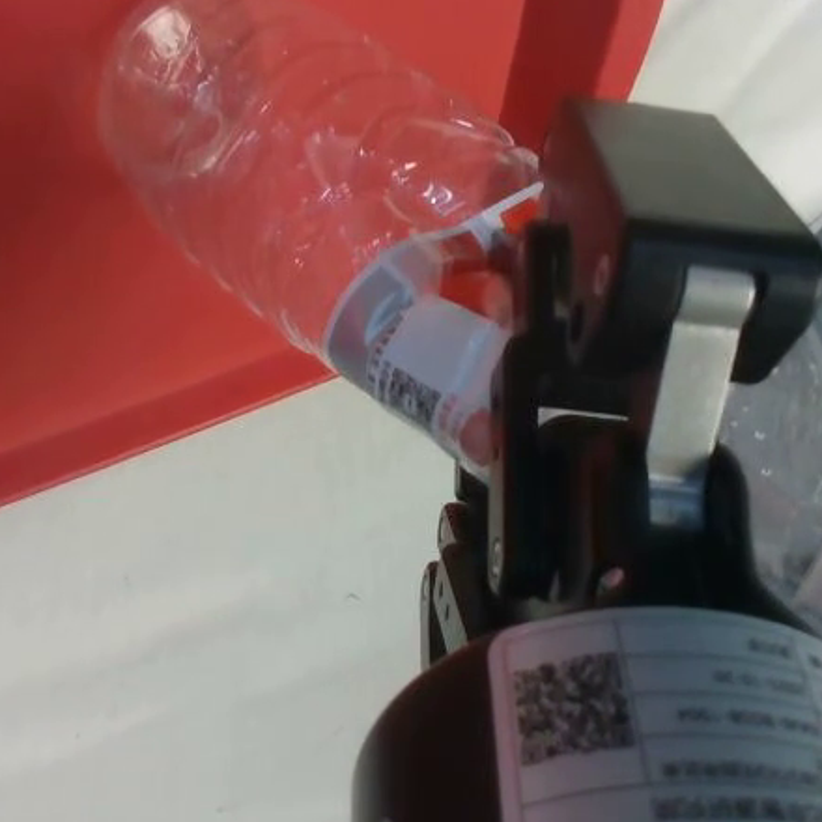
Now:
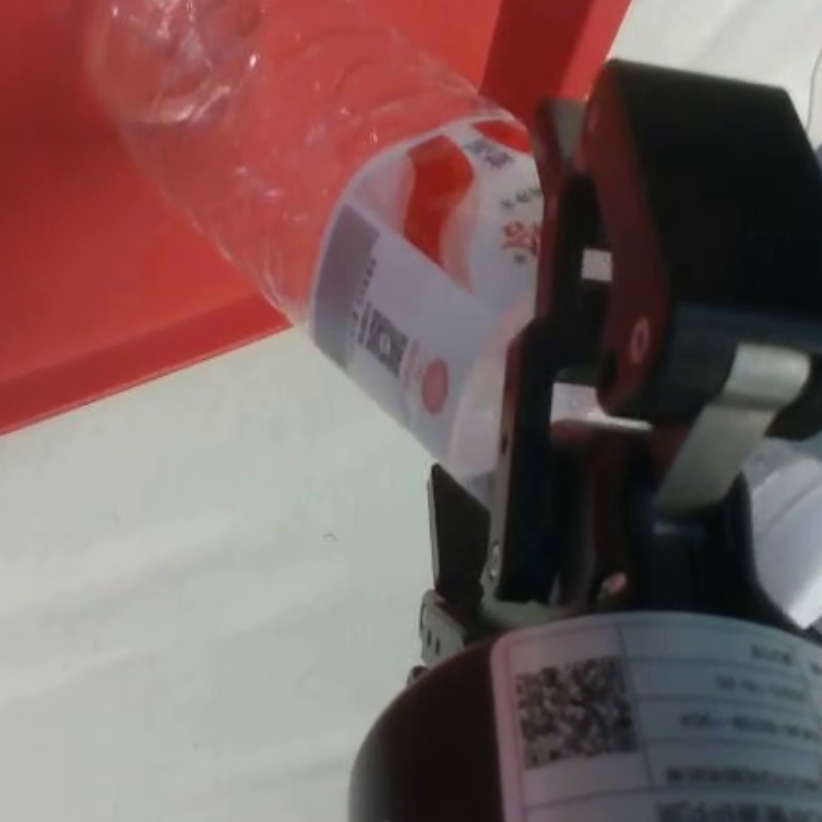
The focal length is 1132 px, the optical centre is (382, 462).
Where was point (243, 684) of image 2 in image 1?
[265, 747]
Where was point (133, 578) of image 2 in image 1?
[148, 642]
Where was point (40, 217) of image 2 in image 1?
[45, 283]
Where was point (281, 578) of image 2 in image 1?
[302, 639]
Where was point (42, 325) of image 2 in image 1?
[49, 391]
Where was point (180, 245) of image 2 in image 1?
[191, 308]
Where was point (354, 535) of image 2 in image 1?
[377, 594]
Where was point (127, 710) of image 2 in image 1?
[145, 776]
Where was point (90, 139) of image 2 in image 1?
[96, 204]
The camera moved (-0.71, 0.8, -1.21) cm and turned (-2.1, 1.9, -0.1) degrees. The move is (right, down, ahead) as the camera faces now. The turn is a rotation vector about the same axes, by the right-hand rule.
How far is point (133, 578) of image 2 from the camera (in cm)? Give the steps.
In image 1: (148, 642)
Lens distortion: small
Corrected for the turn = (148, 642) rotated by (2.1, -1.9, 0.1) degrees = (110, 600)
Parallax in x = 110 - 133 = -23 px
Pixels from centre = 110 - 382 = -272 px
Depth = (focal length · move right - pixels from centre · move ahead) / parallax = (1132 · (-0.71) - (-272) · (-1.21)) / (-23) = (-803.72 - 329.12) / (-23) = -1132.84 / (-23) = 49.3 cm
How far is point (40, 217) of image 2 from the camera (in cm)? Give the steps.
In image 1: (45, 283)
Lens distortion: small
Corrected for the turn = (45, 283) rotated by (2.1, -1.9, 0.1) degrees = (2, 237)
Parallax in x = 2 - 40 = -38 px
Pixels from centre = 2 - 382 = -380 px
Depth = (focal length · move right - pixels from centre · move ahead) / parallax = (1132 · (-0.71) - (-380) · (-1.21)) / (-38) = (-803.72 - 459.8) / (-38) = -1263.52 / (-38) = 33.3 cm
